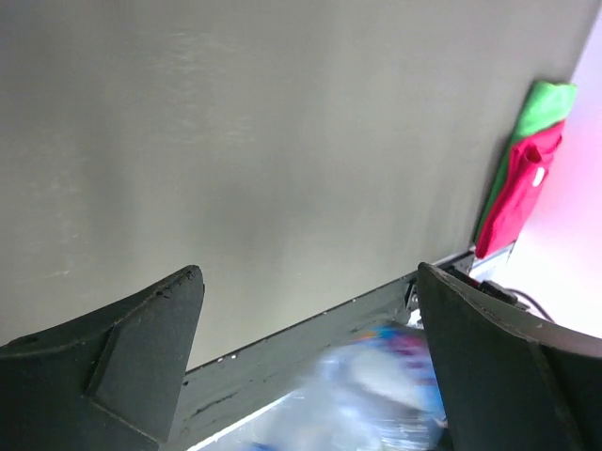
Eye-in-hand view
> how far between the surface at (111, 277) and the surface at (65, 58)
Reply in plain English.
As the crow flies, the surface at (111, 277) to the surface at (65, 58) is 15.3 cm.
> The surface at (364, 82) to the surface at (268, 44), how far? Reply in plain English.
Taking depth into account, the surface at (364, 82) and the surface at (268, 44) are 11.4 cm apart.
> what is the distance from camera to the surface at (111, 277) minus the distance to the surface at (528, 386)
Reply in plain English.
Behind the surface at (528, 386), at a greater camera distance, sits the surface at (111, 277), by 20.6 cm.
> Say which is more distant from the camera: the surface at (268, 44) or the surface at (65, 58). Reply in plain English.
Of the surface at (268, 44) and the surface at (65, 58), the one farther from the camera is the surface at (268, 44).
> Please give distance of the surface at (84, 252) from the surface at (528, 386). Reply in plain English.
The real-world distance between the surface at (84, 252) and the surface at (528, 386) is approximately 27.3 cm.
